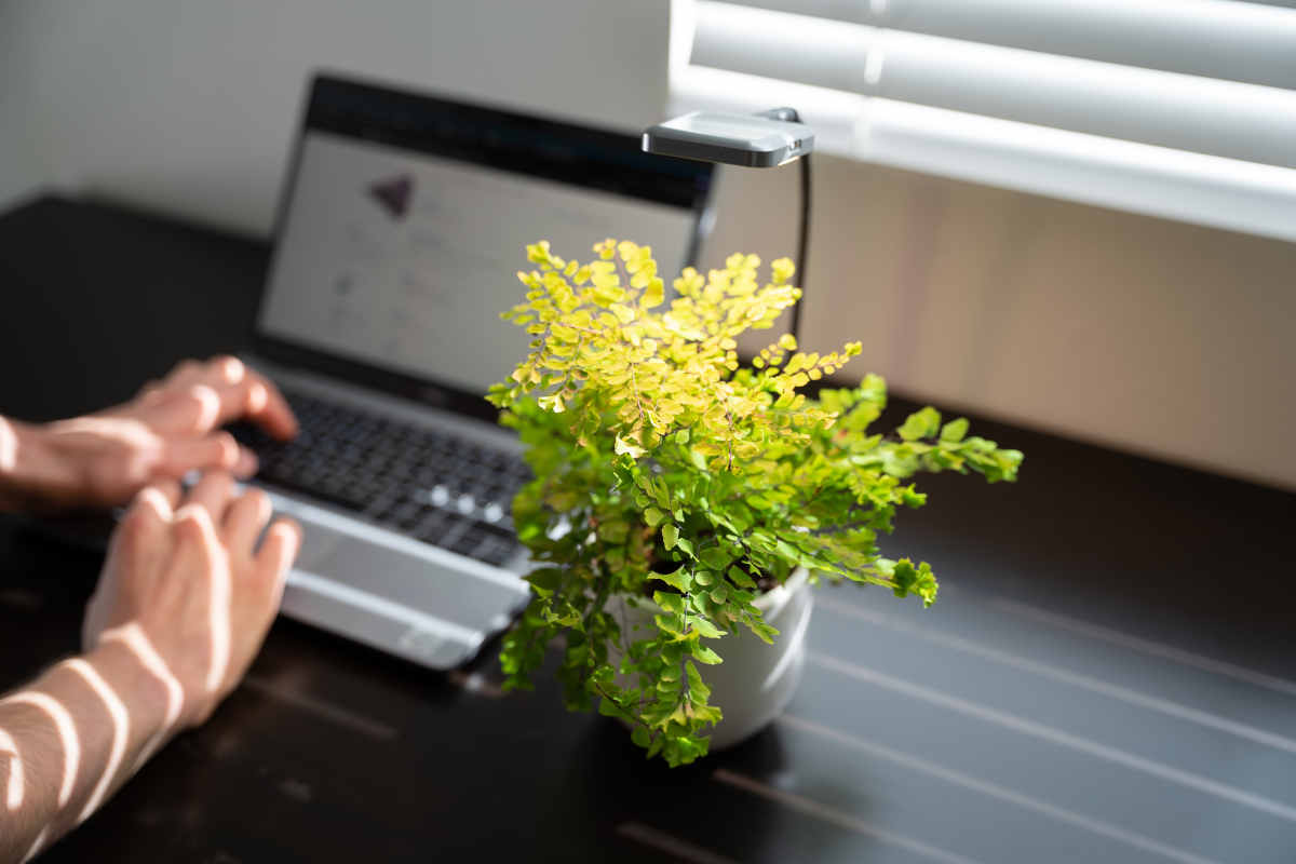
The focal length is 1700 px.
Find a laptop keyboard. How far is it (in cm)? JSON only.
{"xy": [396, 475], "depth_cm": 125.1}
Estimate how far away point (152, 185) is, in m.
1.693
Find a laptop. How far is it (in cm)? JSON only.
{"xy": [428, 345], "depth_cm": 134.1}
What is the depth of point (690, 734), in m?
0.883
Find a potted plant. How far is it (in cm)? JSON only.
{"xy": [696, 493], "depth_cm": 90.7}
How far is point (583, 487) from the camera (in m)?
0.988
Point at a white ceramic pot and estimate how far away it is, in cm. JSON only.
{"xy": [747, 658], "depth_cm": 99.1}
